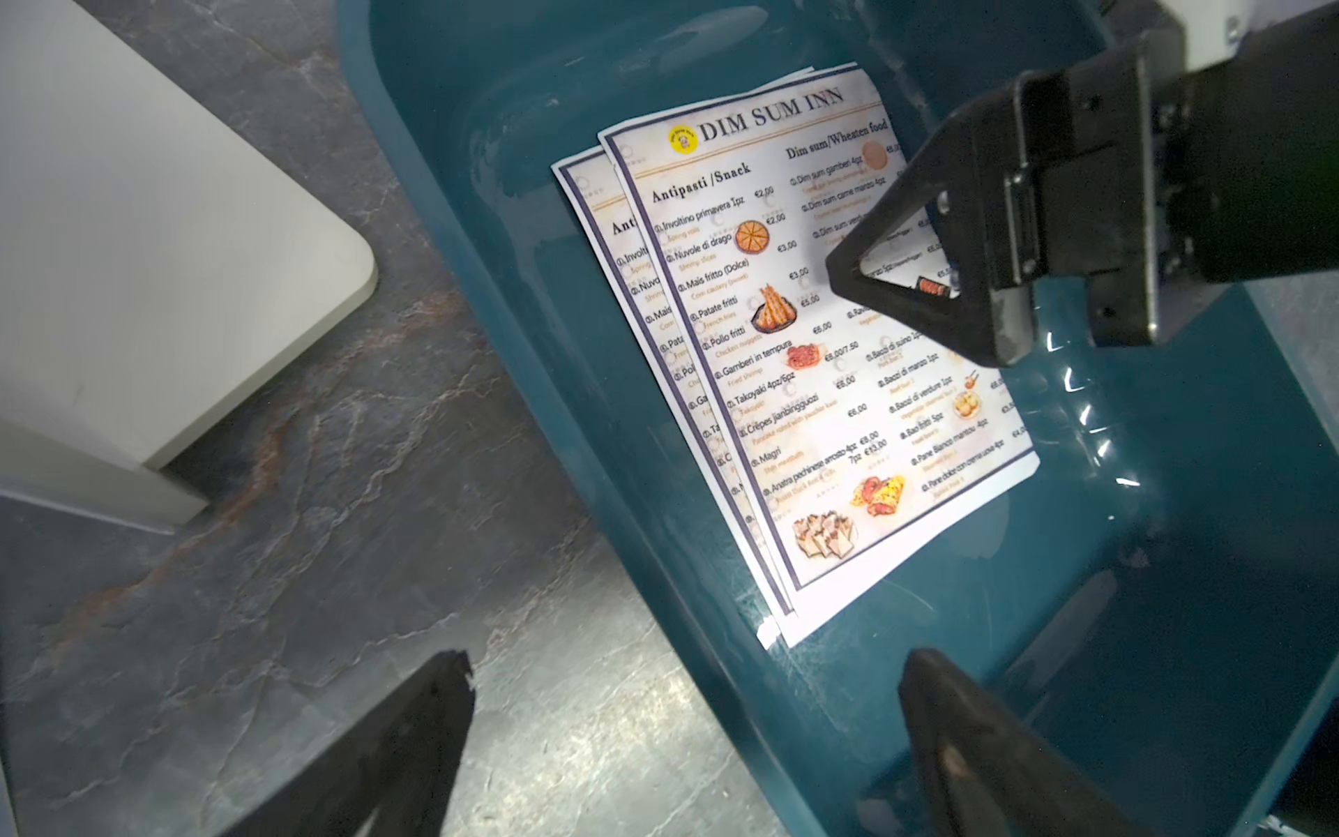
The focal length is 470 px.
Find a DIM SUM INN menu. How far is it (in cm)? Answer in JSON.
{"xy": [872, 437], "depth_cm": 21.3}
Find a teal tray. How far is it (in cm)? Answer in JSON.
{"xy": [1137, 608], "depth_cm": 21.3}
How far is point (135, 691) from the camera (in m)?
0.149
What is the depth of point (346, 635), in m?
0.163
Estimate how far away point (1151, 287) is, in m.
0.117
